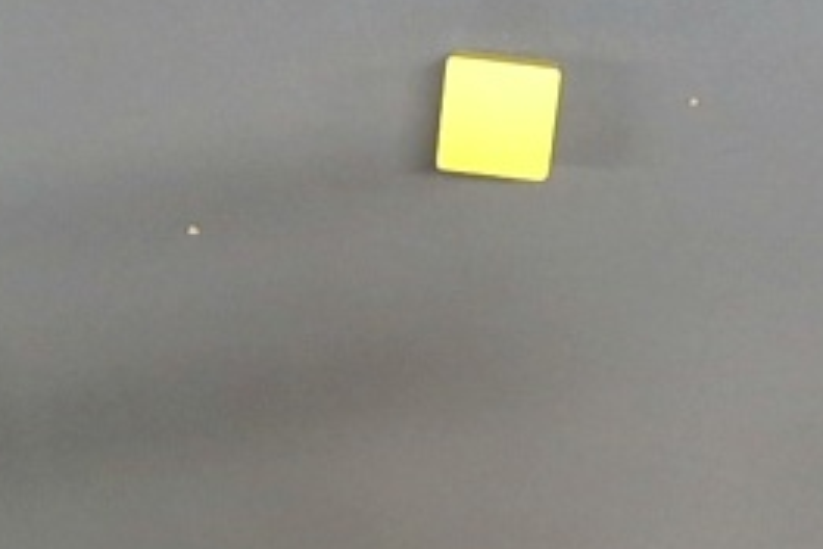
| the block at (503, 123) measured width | 5 centimetres. |
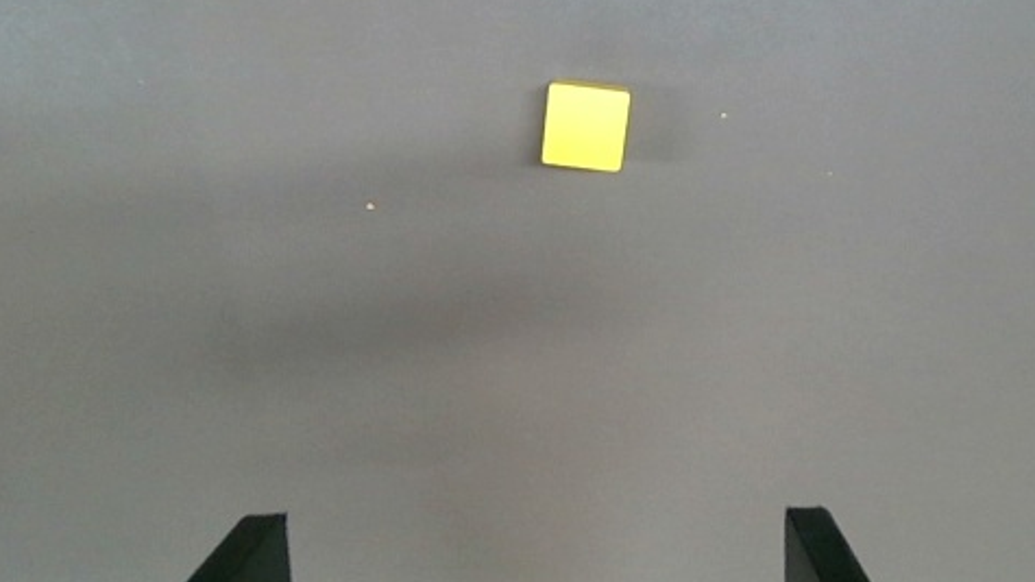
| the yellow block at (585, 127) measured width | 5 centimetres. |
